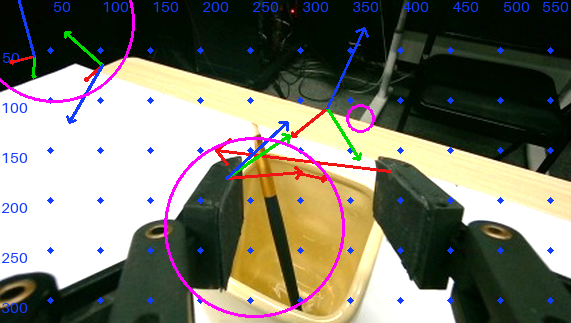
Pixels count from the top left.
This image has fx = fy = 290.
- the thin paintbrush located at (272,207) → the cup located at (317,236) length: 6 centimeters.
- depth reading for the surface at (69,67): 48 centimeters.
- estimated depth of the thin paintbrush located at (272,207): 16 centimeters.
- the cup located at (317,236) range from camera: 20 centimeters.
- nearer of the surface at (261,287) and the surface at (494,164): The surface at (261,287).
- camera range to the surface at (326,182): 16 centimeters.
